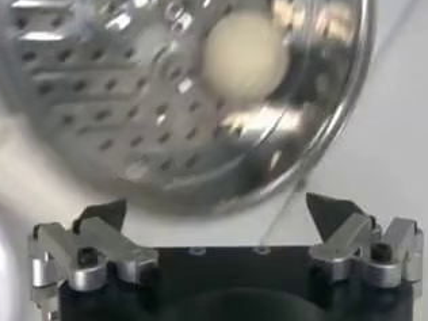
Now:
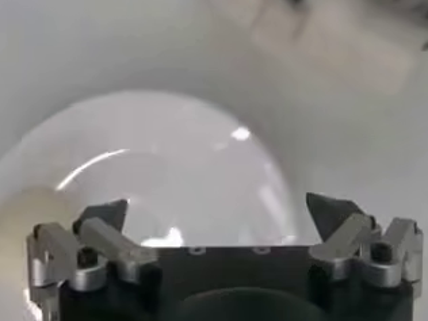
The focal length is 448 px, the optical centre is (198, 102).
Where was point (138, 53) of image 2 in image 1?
out of view
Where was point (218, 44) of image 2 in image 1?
out of view
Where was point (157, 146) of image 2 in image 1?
out of view
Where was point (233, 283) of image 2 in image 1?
on the gripper
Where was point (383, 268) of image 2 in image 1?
on the gripper
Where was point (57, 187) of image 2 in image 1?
out of view
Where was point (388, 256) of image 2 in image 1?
on the gripper
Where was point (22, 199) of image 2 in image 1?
out of view
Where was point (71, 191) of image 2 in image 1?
out of view
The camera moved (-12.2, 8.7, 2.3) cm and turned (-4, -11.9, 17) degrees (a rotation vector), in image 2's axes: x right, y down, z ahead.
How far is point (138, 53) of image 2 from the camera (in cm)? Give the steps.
Same point in image 1: out of view, so can't triangulate
Depth: about 42.7 cm
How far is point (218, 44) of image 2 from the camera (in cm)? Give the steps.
Same point in image 1: out of view, so can't triangulate
Depth: about 44.7 cm
